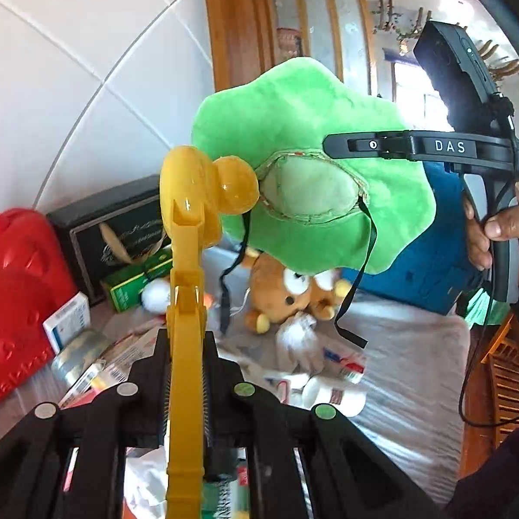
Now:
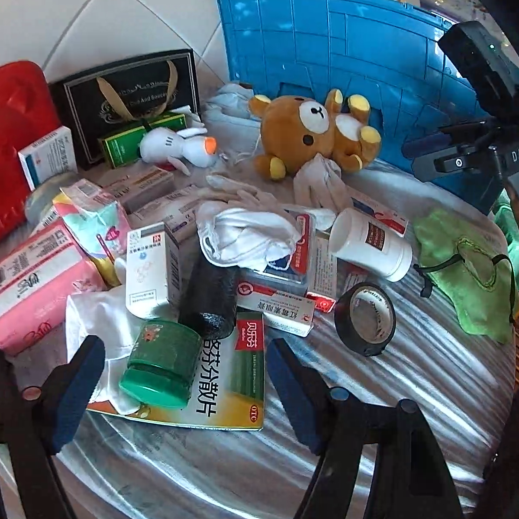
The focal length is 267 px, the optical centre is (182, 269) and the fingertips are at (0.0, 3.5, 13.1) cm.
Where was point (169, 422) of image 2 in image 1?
out of view
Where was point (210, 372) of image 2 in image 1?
[224, 500]
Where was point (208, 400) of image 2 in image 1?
[225, 516]
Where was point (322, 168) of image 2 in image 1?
[300, 330]
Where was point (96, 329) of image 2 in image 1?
[150, 486]
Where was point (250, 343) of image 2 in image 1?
[247, 480]
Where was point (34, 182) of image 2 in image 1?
[58, 345]
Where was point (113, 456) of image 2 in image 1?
out of view
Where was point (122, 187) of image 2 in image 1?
[136, 349]
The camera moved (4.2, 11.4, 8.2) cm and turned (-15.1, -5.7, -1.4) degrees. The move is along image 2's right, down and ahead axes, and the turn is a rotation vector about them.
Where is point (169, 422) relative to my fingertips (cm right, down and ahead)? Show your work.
In image 1: out of view, so can't triangulate
Depth ≈ 14.1 cm
Right of the camera ≈ -0.7 cm
Down from the camera ≈ 9.1 cm
From the fingertips = (right, down, depth) − fingertips = (-0.7, 9.1, 14.1) − (0.0, 3.5, 13.1) = (-0.7, 5.6, 1.0) cm
Between the fingers? no
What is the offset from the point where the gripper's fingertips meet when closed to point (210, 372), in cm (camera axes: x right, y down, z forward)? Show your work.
In image 1: (224, 500)
Lens distortion: too large to triangulate
Depth ≈ 16.0 cm
Right of the camera ≈ 1.8 cm
Down from the camera ≈ 6.5 cm
From the fingertips = (right, down, depth) − fingertips = (1.8, 6.5, 16.0) − (0.0, 3.5, 13.1) = (1.8, 3.0, 2.9) cm
Between the fingers? no
